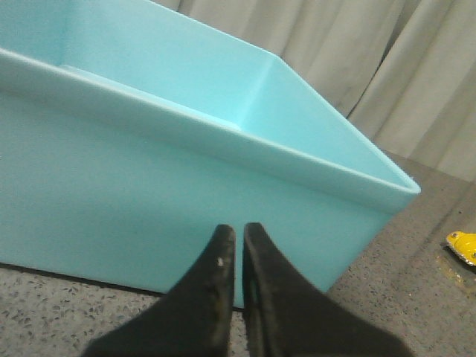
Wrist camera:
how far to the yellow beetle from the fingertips Approximately 376 millimetres
